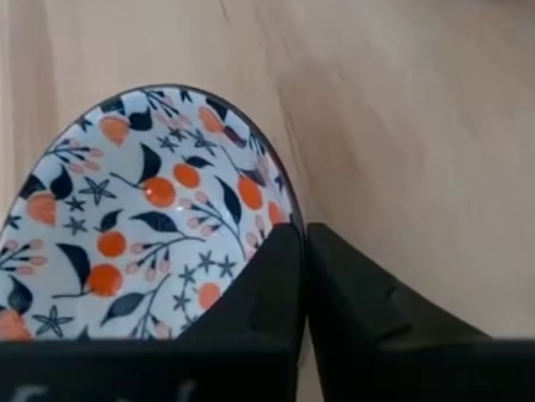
1. From the wrist camera, does the round floral ceramic bowl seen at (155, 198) show up left or right of the gripper? Answer in JSON.
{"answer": "left"}
2. Give the along-axis distance from the fingertip plane to the round floral ceramic bowl. Give it in mm. Answer in JSON.
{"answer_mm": 48}
